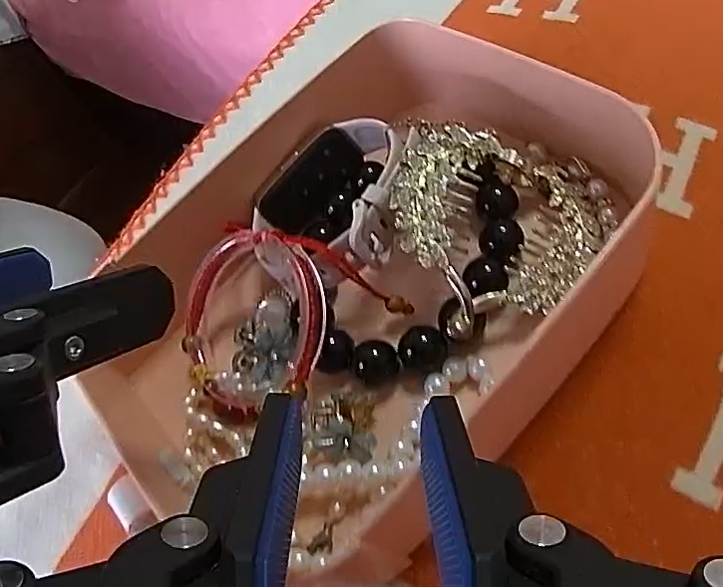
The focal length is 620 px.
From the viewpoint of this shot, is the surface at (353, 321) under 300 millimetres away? Yep
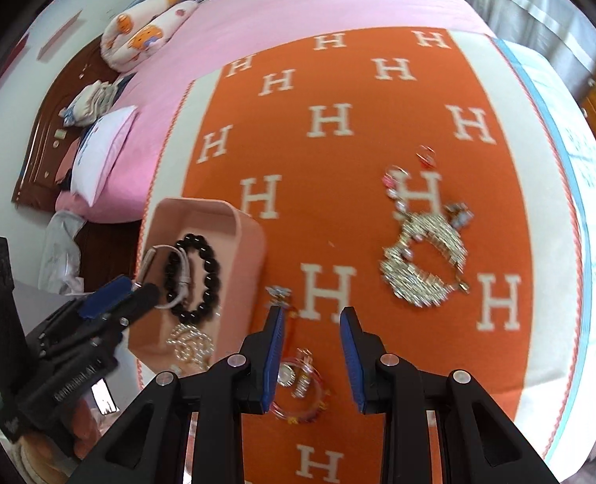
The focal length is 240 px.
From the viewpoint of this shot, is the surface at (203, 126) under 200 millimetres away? Nope
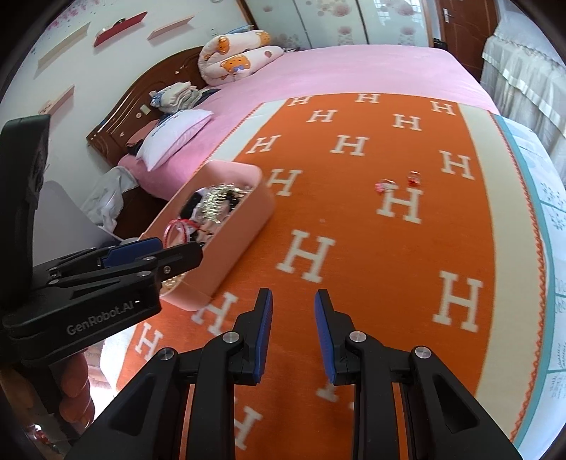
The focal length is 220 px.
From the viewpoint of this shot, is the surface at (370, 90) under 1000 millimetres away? Yep
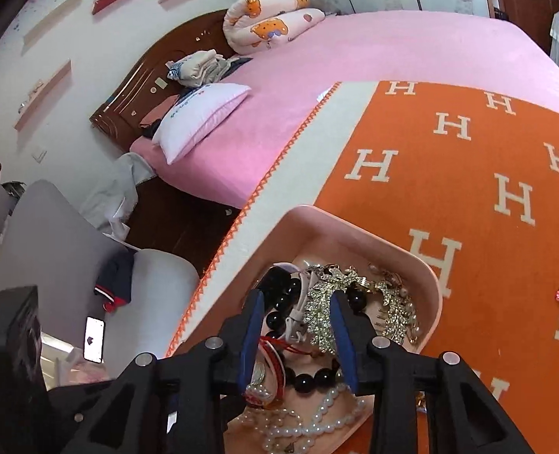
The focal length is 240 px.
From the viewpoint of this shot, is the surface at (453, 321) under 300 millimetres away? Yep
